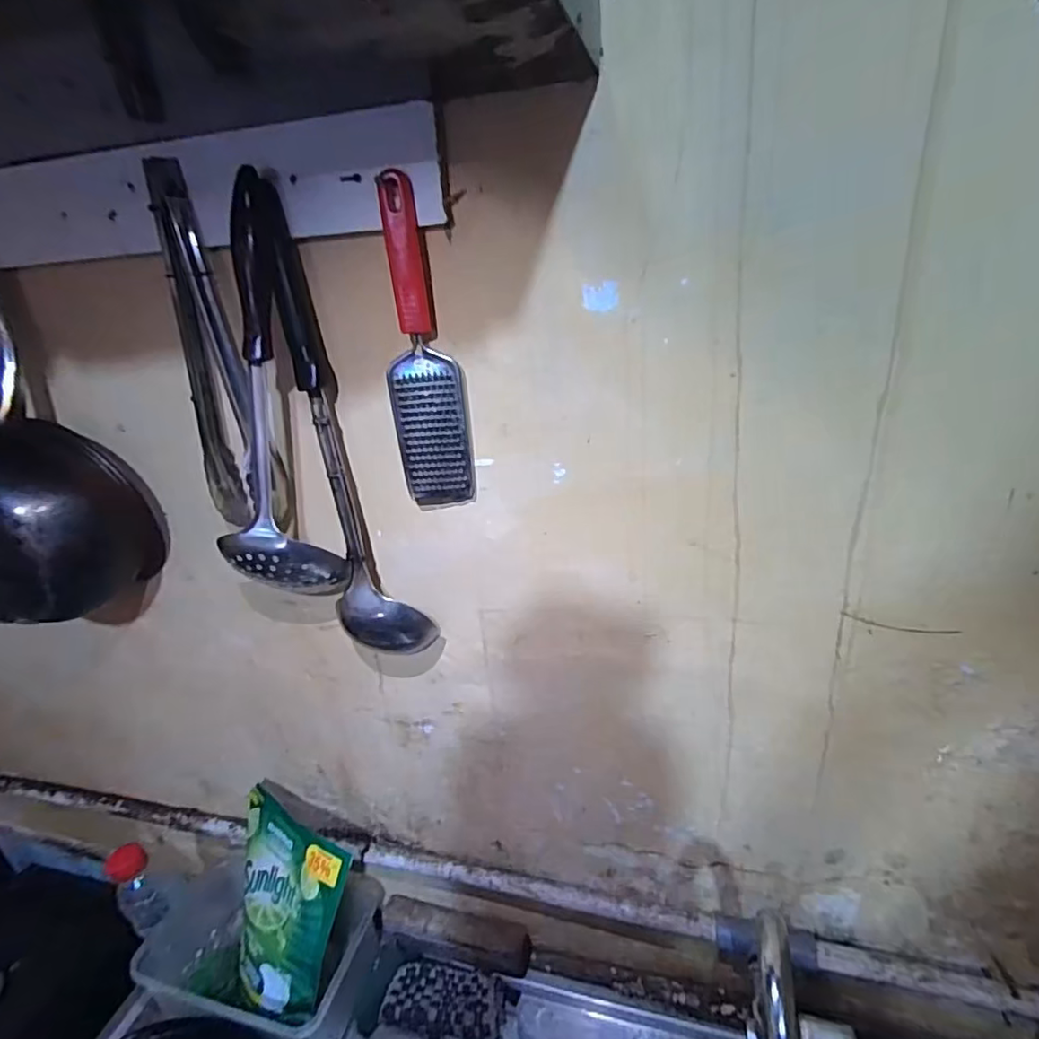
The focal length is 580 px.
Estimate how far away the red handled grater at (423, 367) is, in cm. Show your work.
Edge pixels: (390, 168), (446, 507)
Physical span: about 25.3 cm
Apparent span = sqrt((446 - 390)^2 + (507 - 168)^2) = 344 px
Depth = focal length * physical span / apparent span = 580 * 25.3 / 344 = 42.7 cm
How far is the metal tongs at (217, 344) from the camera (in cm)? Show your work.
Edge pixels: (170, 158), (248, 525)
Physical span: about 30.2 cm
Apparent span = sqrt((248 - 170)^2 + (525 - 158)^2) = 375 px
Depth = focal length * physical span / apparent span = 580 * 30.2 / 375 = 46.7 cm
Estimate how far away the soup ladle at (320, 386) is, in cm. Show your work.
Edge pixels: (258, 188), (430, 648)
Physical span: about 39.4 cm
Apparent span = sqrt((430 - 258)^2 + (648 - 188)^2) = 491 px
Depth = focal length * physical span / apparent span = 580 * 39.4 / 491 = 46.5 cm
